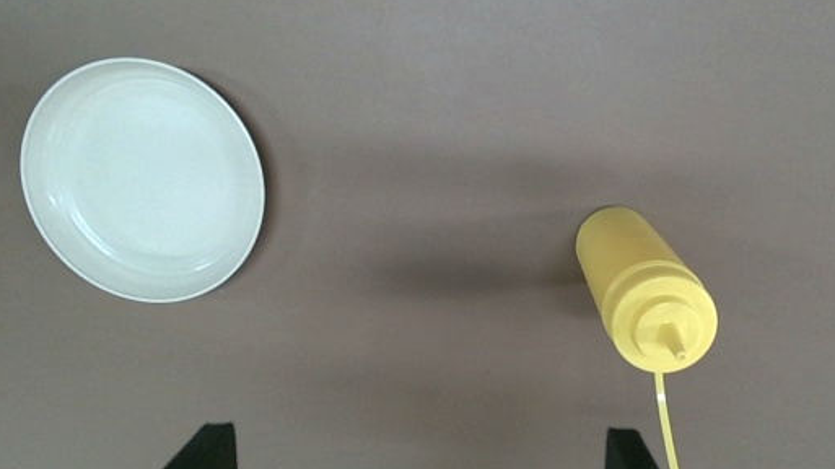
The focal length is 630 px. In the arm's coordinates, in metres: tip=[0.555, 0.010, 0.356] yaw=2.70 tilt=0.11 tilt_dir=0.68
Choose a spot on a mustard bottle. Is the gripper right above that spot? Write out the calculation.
Mustard bottle: at (645, 285)
Spot straight below the gripper: (470, 194)
Gap right in the image ~ 0.105 m
Gap up in the image ~ -0.024 m
Image right, in the arm's axes = (cos(yaw), sin(yaw)) = (cos(2.70), sin(2.70)) = (-0.904, 0.427)
Image up, in the arm's axes = (-sin(yaw), cos(yaw)) = (-0.427, -0.904)
Move = gap right * image right + gap up * image up = 0.105 * (-0.904, 0.427) + (-0.024) * (-0.427, -0.904) = (-0.085, 0.067) m
Goal = tip + move = (0.555, 0.010) + (-0.085, 0.067) = (0.470, 0.077) m
Distance to move = sqrt((-0.085)**2 + 0.067**2) = 0.108 m
Lined up (within 0.02 m)? 0.108 >= 0.02, so no
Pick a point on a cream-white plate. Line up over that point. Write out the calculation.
Cream-white plate: at (142, 179)
Spot straight below the gripper: (470, 194)
Gap right in the image ~ -0.271 m
Gap up in the image ~ 0.014 m
Image right, in the arm's axes = (cos(yaw), sin(yaw)) = (cos(2.70), sin(2.70)) = (-0.904, 0.427)
Image up, in the arm's axes = (-sin(yaw), cos(yaw)) = (-0.427, -0.904)
Move = gap right * image right + gap up * image up = -0.271 * (-0.904, 0.427) + 0.014 * (-0.427, -0.904) = (0.239, -0.128) m
Goal = tip + move = (0.555, 0.010) + (0.239, -0.128) = (0.794, -0.118) m
Distance to move = sqrt(0.239**2 + (-0.128)**2) = 0.271 m
Lined up to begin with (within 0.02 m)? 0.271 >= 0.02, so no
